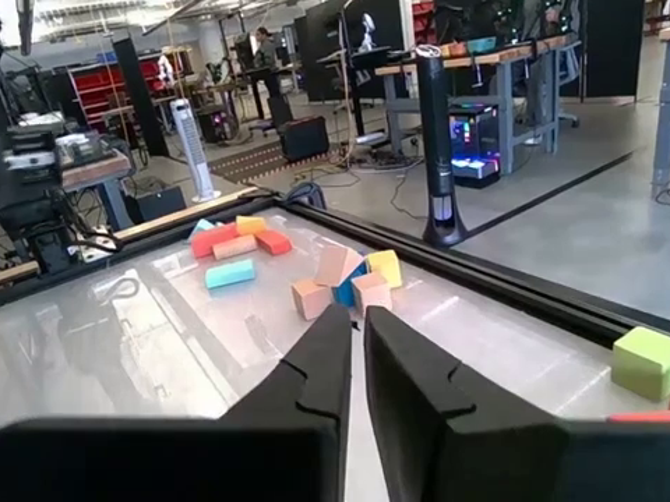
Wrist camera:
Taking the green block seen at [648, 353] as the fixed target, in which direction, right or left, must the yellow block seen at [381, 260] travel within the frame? right
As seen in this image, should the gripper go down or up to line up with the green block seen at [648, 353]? down
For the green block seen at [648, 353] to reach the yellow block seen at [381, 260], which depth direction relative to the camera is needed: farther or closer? farther
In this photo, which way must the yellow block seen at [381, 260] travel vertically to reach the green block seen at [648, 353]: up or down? down
